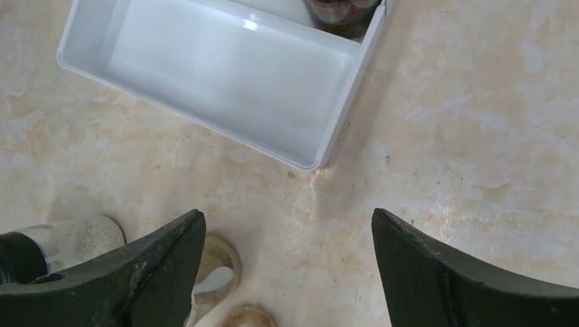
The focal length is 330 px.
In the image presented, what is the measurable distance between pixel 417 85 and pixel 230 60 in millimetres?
169

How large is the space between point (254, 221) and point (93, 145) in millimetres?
196

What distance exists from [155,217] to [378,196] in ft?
0.72

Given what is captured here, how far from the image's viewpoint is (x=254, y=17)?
302 millimetres

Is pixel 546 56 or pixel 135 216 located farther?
pixel 135 216

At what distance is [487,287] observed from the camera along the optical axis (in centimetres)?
6.3

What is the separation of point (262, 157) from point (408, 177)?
130mm

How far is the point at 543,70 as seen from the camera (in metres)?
0.25

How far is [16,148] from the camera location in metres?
0.38

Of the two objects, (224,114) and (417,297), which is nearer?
(417,297)

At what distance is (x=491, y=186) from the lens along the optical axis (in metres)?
0.26

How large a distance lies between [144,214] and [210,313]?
12.0cm

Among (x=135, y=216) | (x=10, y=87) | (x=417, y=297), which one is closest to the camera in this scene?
(x=417, y=297)

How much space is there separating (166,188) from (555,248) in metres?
0.34

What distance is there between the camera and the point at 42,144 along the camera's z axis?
36.8cm

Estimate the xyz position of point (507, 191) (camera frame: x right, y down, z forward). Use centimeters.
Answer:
(17.3, 2.2, 25.2)

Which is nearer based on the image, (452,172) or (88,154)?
(452,172)

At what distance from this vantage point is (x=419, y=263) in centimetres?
9.2

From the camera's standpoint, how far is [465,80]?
0.26 metres

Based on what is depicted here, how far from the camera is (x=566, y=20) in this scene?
0.795 ft

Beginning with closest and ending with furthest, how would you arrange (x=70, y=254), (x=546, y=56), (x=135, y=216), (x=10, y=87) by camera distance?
(x=546, y=56) < (x=70, y=254) < (x=135, y=216) < (x=10, y=87)

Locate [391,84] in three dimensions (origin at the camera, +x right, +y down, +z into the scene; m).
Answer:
(0.086, -0.067, 0.275)

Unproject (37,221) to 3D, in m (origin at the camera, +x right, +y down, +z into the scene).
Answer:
(-0.285, 0.065, 0.370)
